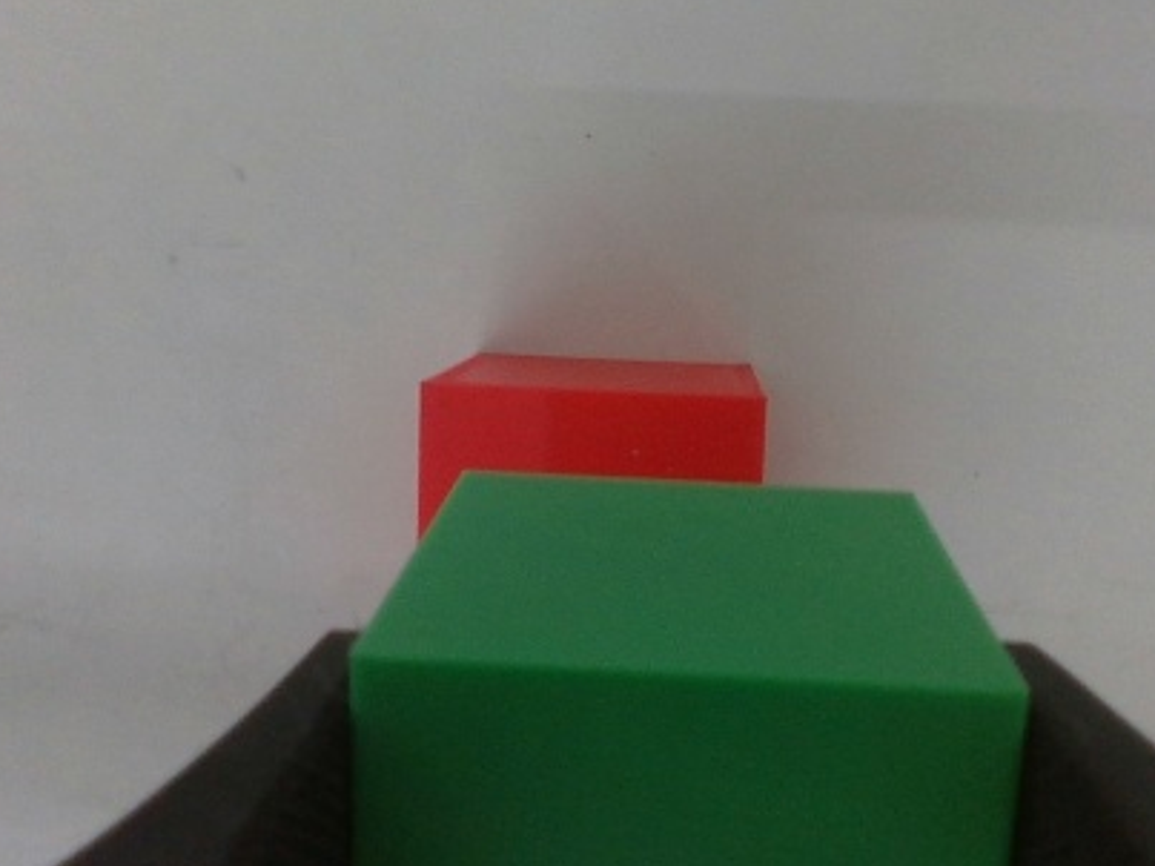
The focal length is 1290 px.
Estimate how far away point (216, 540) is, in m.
0.246
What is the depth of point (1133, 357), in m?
0.230
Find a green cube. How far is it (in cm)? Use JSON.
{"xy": [695, 695], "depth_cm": 10.4}
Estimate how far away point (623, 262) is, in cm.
23.3
